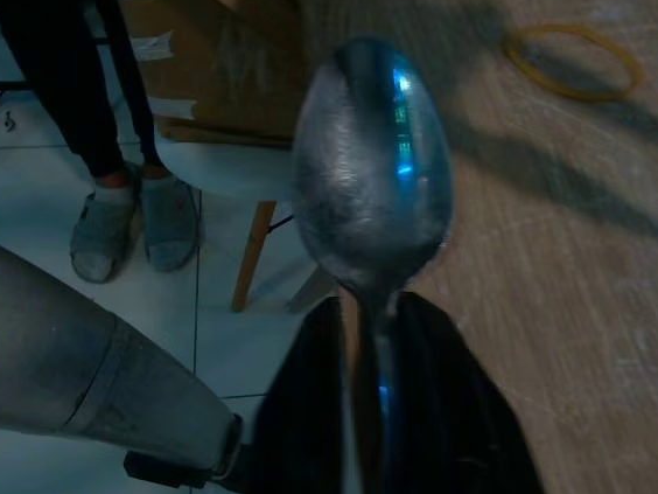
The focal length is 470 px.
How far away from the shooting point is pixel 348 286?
0.11 metres

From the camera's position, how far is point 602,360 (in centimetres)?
12.8

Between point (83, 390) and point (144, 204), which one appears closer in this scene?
point (83, 390)

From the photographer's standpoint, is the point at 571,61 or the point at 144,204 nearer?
the point at 571,61

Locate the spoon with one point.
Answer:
(375, 180)

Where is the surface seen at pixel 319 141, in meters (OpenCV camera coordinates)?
(-0.003, -0.026, 0.116)

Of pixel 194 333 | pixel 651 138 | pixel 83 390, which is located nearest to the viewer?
pixel 651 138

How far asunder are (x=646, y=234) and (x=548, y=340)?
0.157 feet

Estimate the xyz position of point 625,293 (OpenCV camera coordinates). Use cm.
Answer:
(8.4, 1.3, 13.6)

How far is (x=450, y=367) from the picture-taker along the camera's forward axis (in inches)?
3.14

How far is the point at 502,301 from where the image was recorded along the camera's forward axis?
13.4 centimetres

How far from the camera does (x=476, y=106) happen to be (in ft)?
0.55

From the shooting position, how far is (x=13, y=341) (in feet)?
0.78

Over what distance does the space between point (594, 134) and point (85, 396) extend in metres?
0.29

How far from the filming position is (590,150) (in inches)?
6.18

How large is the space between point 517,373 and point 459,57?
0.12m

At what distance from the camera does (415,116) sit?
115mm

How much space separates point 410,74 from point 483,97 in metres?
0.06
